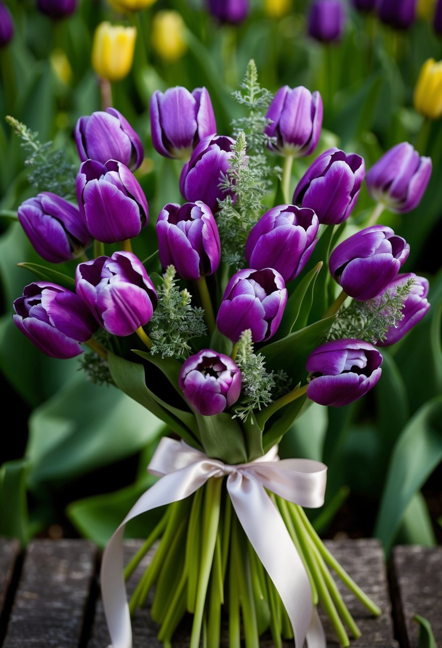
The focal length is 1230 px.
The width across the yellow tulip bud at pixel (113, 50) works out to 53 mm.
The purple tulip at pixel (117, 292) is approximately 45 mm in width.
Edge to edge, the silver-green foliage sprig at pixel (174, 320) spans 37 mm.
